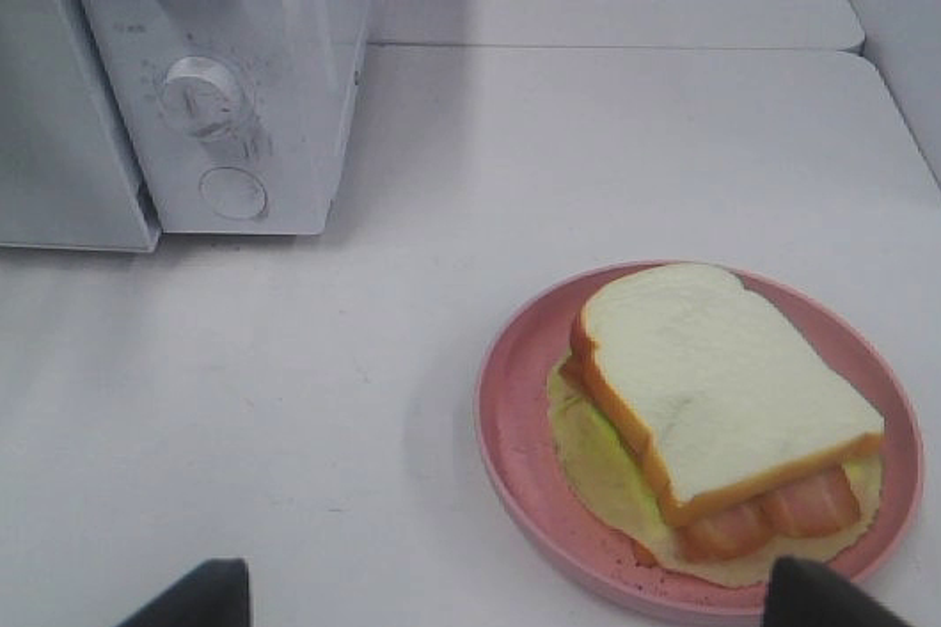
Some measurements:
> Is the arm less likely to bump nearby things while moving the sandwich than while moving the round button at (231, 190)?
No.
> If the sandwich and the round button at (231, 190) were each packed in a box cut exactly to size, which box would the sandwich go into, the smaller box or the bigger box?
The bigger box.
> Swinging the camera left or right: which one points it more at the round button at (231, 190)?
Left.
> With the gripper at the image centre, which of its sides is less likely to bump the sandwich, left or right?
Left.
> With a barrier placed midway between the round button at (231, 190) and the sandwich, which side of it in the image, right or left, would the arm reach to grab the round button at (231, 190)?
Left.
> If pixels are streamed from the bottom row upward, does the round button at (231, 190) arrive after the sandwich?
Yes.
